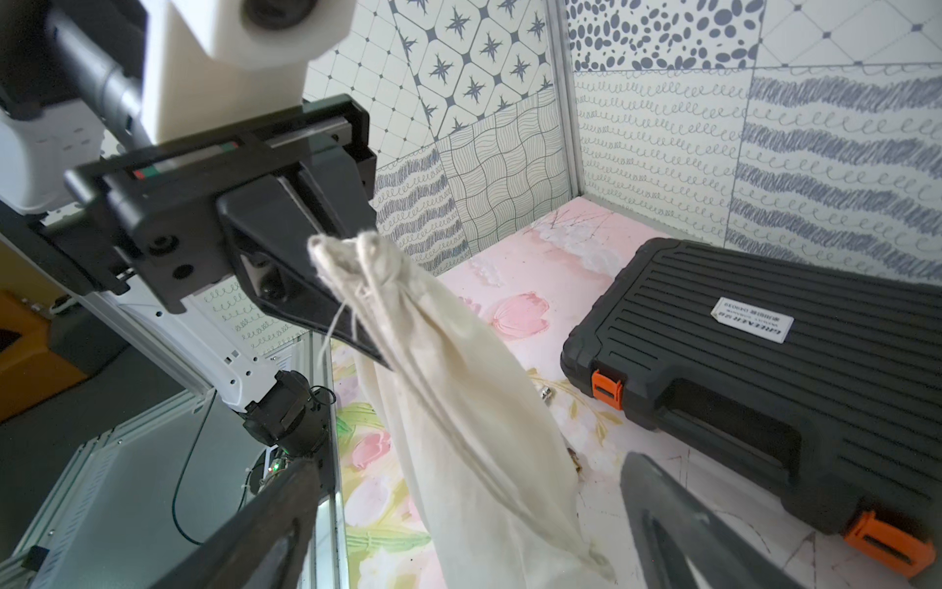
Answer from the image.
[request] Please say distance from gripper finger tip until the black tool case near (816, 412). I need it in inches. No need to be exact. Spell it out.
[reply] Fifteen inches.
